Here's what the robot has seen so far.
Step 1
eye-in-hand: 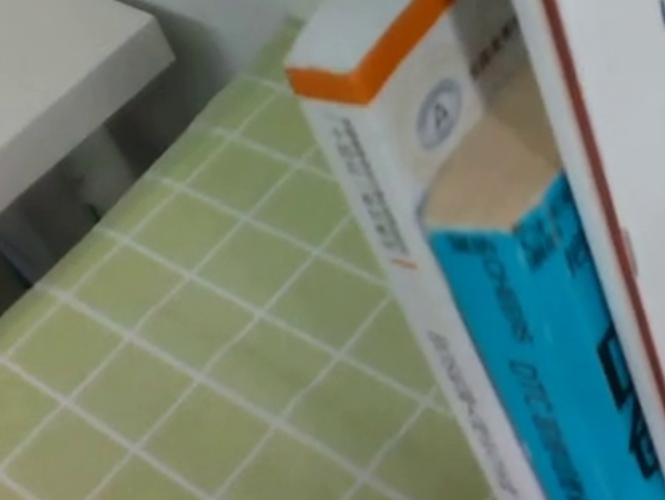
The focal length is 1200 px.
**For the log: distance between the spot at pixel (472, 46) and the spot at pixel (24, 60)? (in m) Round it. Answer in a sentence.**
The actual distance between the spot at pixel (472, 46) and the spot at pixel (24, 60) is close to 0.58 m.

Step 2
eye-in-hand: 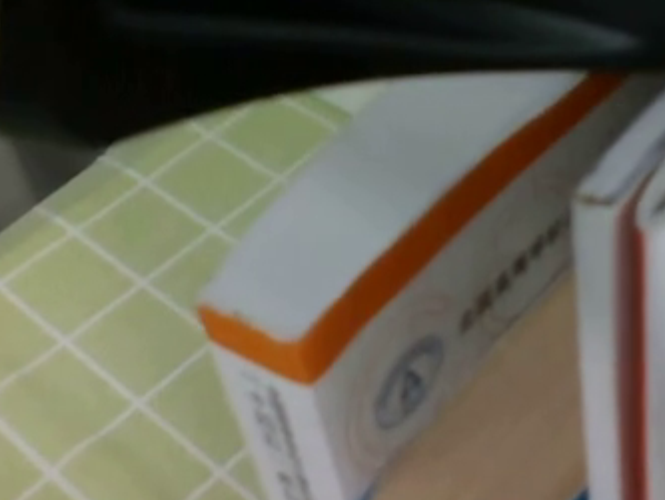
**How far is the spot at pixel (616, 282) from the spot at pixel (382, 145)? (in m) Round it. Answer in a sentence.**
A straight line from the spot at pixel (616, 282) to the spot at pixel (382, 145) would be 0.05 m long.

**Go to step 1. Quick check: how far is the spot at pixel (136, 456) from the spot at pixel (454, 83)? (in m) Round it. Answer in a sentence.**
The straight-line distance between the spot at pixel (136, 456) and the spot at pixel (454, 83) is 0.34 m.

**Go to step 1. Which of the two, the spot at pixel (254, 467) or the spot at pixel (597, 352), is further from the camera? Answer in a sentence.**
Between the spot at pixel (254, 467) and the spot at pixel (597, 352), the more distant from the lens is the spot at pixel (254, 467).

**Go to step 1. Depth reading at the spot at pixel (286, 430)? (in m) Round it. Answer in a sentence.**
The estimated depth of the spot at pixel (286, 430) from the camera is 0.51 m.

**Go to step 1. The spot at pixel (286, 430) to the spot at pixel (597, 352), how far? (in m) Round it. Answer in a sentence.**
The actual distance between the spot at pixel (286, 430) and the spot at pixel (597, 352) is close to 0.28 m.

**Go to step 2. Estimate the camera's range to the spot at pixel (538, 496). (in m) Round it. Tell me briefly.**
The depth of the spot at pixel (538, 496) is 0.16 m.

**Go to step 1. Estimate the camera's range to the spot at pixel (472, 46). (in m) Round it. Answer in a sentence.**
The camera sees the spot at pixel (472, 46) at a depth of 0.23 m.

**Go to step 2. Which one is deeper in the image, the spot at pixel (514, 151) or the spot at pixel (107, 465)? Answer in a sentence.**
Looking at the spot at pixel (107, 465) and the spot at pixel (514, 151), the one further back is the spot at pixel (107, 465).

